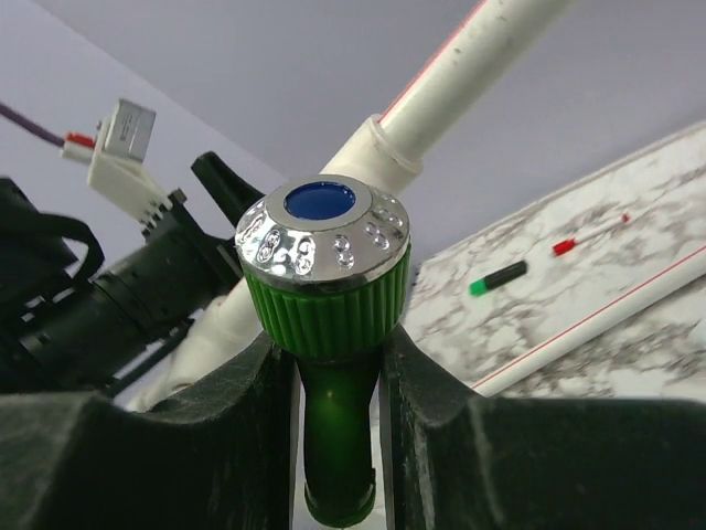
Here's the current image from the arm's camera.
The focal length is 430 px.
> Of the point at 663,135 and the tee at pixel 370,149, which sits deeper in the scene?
the point at 663,135
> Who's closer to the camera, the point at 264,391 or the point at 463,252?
the point at 264,391
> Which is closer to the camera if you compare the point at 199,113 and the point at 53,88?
the point at 53,88
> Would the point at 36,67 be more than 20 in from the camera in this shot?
yes
